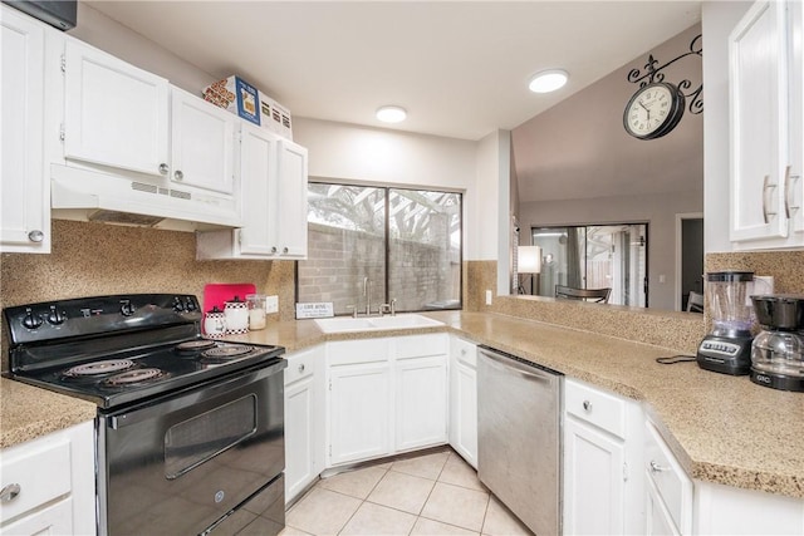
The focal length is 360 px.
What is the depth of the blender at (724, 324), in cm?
134.2
